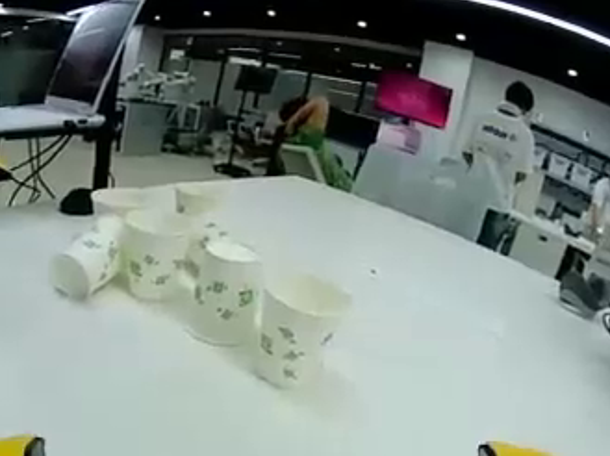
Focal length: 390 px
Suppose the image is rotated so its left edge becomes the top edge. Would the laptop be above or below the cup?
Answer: above
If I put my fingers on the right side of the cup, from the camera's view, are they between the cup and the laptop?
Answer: no
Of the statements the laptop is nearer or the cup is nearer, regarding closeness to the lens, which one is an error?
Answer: the laptop is nearer
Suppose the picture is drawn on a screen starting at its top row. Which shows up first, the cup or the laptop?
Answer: the laptop
